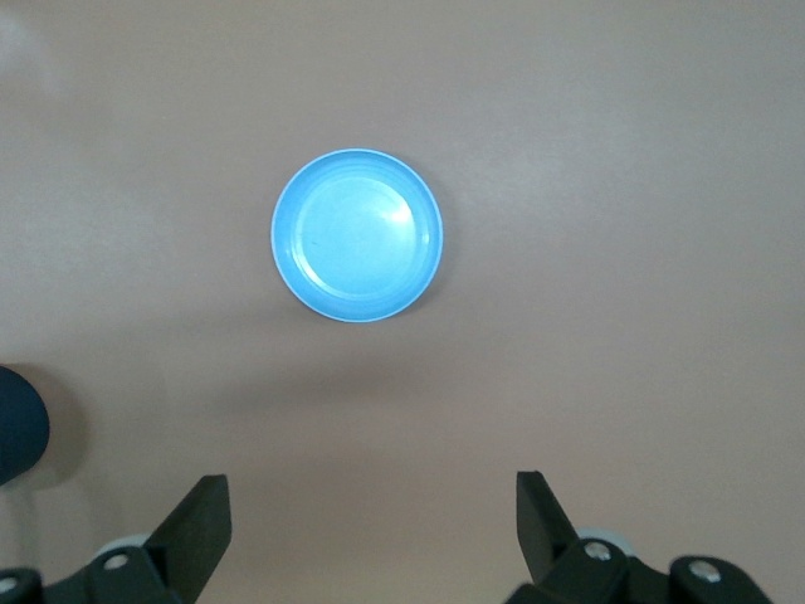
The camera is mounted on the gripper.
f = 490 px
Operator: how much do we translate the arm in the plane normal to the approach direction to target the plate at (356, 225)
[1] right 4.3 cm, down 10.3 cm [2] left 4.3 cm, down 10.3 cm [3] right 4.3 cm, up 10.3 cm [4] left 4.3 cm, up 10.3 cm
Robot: [4] left 4.3 cm, up 10.3 cm
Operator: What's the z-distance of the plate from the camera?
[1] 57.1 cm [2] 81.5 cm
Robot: [1] 57.1 cm
